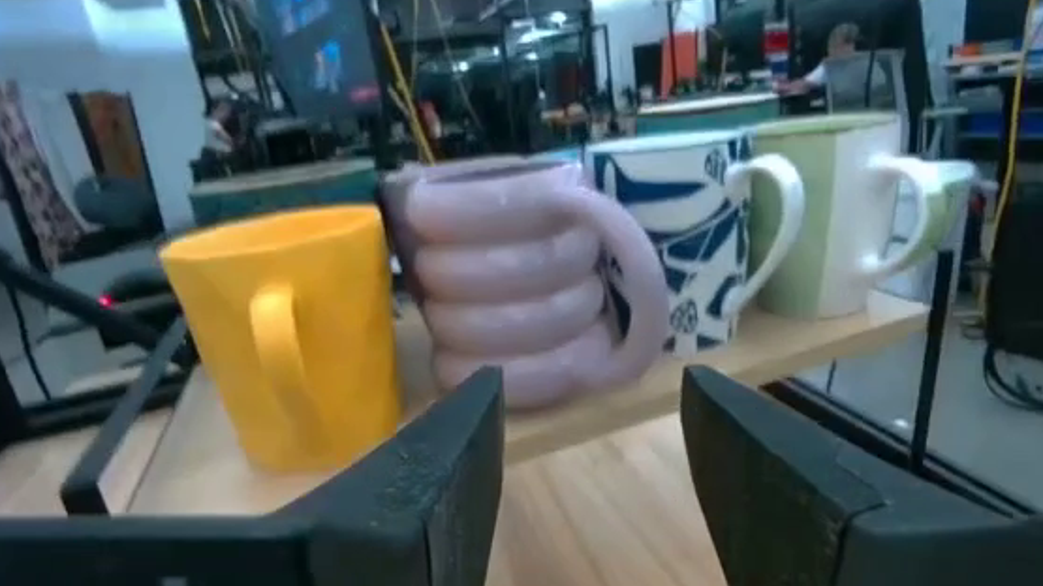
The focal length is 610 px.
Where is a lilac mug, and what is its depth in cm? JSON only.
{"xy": [502, 224], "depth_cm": 24.8}
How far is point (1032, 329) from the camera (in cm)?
194.1
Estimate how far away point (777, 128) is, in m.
0.33
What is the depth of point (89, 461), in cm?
21.7
